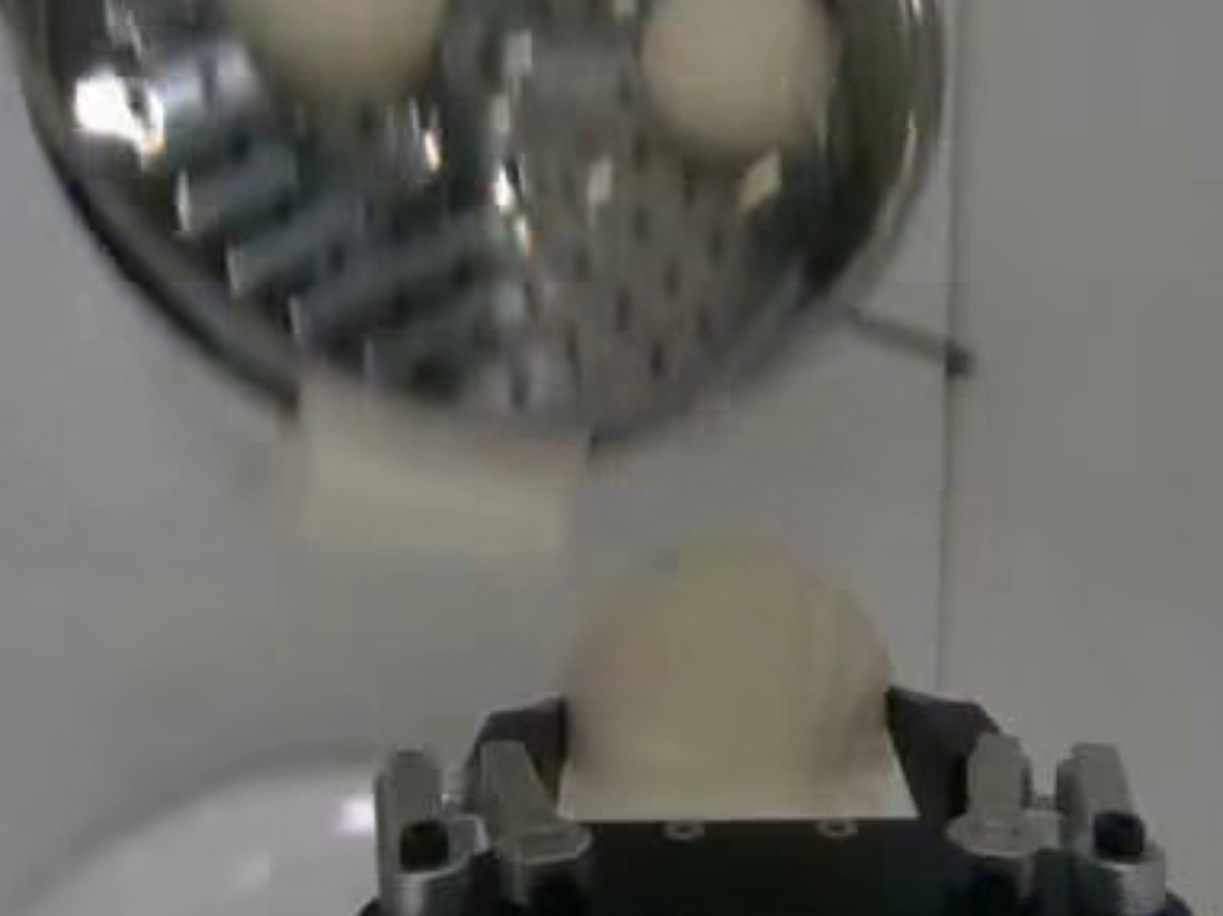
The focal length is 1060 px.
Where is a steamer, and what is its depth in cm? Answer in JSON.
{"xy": [456, 164], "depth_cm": 37.7}
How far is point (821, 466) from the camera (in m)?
0.58
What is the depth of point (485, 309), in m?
0.37
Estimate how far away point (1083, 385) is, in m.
0.60
